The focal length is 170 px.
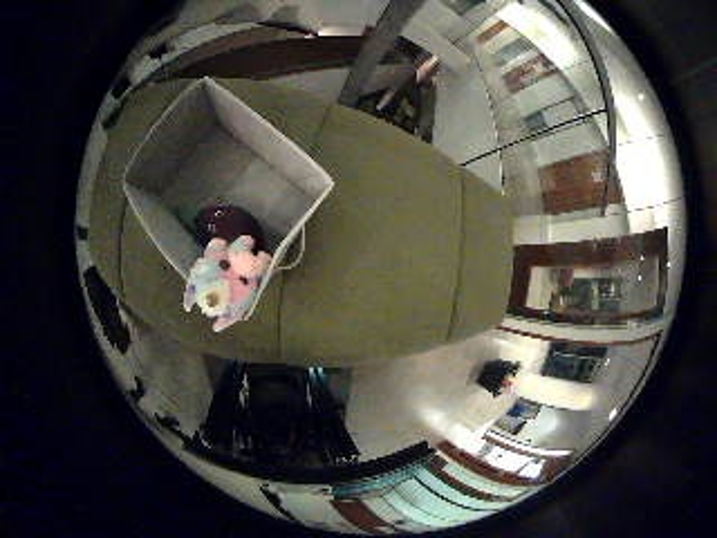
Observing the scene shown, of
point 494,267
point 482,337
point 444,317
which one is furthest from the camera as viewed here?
point 482,337

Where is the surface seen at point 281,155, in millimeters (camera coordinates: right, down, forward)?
(-169, -125, 244)

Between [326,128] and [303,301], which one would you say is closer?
[303,301]

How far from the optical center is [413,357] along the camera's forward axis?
1.021 metres

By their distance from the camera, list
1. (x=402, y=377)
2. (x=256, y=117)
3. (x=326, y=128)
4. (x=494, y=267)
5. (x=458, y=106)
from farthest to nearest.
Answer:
(x=458, y=106) → (x=402, y=377) → (x=494, y=267) → (x=326, y=128) → (x=256, y=117)

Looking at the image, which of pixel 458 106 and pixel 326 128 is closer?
pixel 326 128

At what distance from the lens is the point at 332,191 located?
390 millimetres

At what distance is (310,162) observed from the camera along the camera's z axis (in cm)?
21.6

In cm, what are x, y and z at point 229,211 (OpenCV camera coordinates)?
(-25.9, -3.0, 22.4)

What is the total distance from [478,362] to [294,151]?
2318 mm

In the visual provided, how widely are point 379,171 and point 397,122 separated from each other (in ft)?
13.755

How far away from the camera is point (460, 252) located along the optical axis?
23.27 inches

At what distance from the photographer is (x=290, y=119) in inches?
13.90

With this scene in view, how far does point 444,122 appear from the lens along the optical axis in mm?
3238

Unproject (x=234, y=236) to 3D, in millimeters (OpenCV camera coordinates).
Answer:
(-238, 11, 216)

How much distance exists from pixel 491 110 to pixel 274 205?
338.4 cm

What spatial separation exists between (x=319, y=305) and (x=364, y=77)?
5.307m

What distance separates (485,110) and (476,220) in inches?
116.39

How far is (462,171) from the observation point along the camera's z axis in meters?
0.656

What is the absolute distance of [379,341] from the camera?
411 mm

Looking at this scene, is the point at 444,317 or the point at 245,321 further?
the point at 444,317

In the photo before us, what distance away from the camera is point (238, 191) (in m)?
0.281

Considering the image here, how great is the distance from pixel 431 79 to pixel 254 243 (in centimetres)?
652.7
